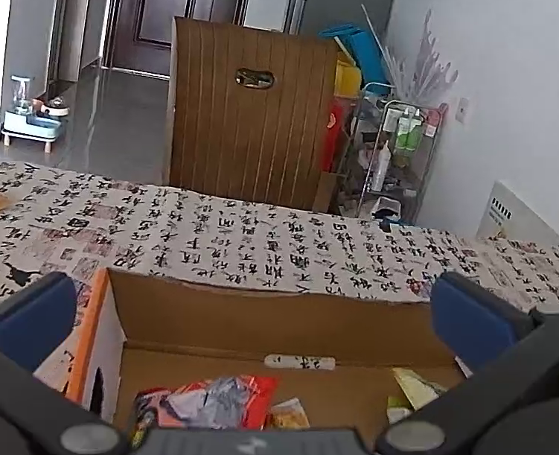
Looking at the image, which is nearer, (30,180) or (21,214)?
(21,214)

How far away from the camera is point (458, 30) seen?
6.774 ft

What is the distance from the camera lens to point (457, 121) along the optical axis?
201.2 centimetres

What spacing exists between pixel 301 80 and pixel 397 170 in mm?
1117

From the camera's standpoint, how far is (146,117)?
3.45 metres

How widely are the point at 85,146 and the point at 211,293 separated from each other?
2.64 metres

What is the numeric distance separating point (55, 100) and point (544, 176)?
269.4 centimetres

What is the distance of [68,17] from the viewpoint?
3.50 meters

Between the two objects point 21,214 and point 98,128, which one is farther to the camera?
point 98,128

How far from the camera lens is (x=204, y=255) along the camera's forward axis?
58.7cm

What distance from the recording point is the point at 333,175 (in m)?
2.09

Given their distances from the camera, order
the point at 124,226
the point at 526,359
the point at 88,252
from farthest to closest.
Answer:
1. the point at 124,226
2. the point at 88,252
3. the point at 526,359

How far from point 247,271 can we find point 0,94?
2479 millimetres

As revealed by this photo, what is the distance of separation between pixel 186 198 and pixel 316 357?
0.32 m

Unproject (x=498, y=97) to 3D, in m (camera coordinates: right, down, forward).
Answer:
(0.732, -0.410, 1.717)

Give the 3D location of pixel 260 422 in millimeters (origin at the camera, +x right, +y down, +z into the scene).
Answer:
(-10, 121, 328)

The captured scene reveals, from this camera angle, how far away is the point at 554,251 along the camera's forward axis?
791 mm

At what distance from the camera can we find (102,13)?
4.19 metres

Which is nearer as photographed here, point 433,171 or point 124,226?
point 124,226

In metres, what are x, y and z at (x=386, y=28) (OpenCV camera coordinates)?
(0.623, -1.118, 2.998)

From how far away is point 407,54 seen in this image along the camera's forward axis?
2.63 meters

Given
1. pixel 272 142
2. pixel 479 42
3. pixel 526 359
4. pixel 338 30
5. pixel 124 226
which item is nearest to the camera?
pixel 526 359

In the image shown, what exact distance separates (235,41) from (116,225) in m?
0.72
